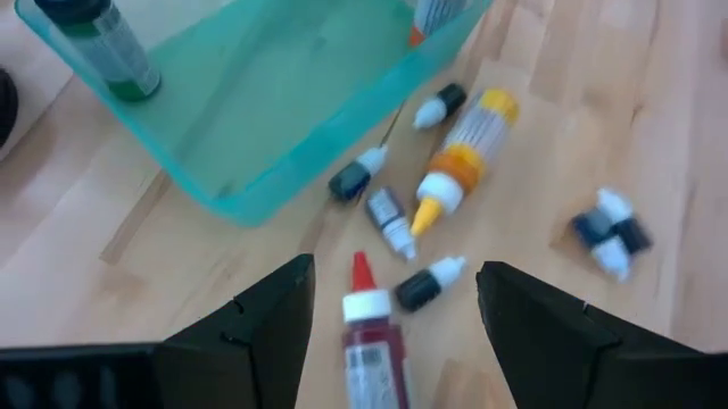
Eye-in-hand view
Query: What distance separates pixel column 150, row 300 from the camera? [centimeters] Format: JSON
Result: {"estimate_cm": 21.7}
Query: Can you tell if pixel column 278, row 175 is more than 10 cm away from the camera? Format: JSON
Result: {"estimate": true}
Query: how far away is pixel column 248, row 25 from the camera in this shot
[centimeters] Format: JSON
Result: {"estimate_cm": 29.7}
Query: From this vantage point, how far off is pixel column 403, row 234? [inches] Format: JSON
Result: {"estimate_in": 9.0}
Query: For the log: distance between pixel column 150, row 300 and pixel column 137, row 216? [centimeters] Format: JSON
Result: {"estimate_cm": 5.6}
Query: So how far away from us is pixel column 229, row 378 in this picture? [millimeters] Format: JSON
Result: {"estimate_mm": 51}
